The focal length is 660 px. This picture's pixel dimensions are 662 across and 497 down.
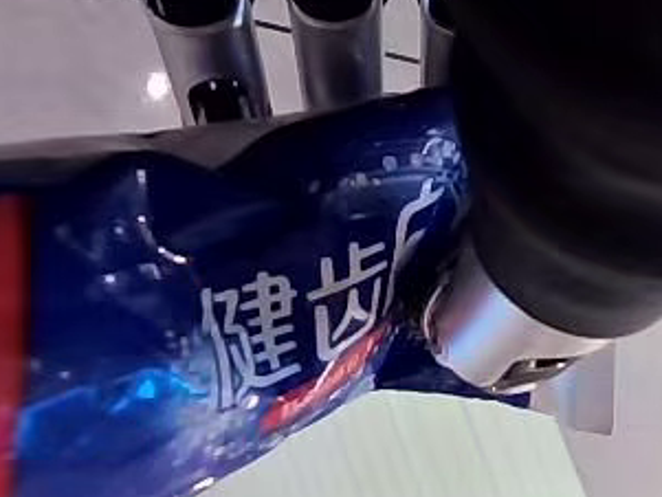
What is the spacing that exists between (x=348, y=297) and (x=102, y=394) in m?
0.033

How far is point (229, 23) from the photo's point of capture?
0.118 metres

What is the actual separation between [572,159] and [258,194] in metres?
0.038

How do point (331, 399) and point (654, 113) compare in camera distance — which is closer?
point (654, 113)

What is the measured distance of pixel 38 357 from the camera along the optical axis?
2.73 inches

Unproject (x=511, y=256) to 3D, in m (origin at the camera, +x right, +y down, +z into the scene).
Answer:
(0.021, 0.001, 0.078)

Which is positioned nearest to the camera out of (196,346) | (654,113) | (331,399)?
(654,113)

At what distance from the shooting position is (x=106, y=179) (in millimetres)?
76

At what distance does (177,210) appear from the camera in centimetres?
7.8

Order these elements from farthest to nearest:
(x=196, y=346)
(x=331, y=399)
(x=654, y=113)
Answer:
1. (x=331, y=399)
2. (x=196, y=346)
3. (x=654, y=113)

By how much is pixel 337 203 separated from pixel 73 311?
0.107 ft

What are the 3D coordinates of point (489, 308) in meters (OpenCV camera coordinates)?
(0.022, 0.009, 0.090)

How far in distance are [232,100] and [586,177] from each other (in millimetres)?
80

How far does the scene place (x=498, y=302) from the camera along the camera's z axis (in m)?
0.087

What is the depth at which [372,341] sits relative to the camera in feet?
0.331

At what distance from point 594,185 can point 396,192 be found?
0.107 ft

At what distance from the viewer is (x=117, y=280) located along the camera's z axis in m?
0.074

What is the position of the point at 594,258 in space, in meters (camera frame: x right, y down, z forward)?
(0.029, 0.001, 0.070)

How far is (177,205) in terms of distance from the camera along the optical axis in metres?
0.078

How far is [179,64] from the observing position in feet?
0.407

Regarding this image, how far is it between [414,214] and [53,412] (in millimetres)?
49
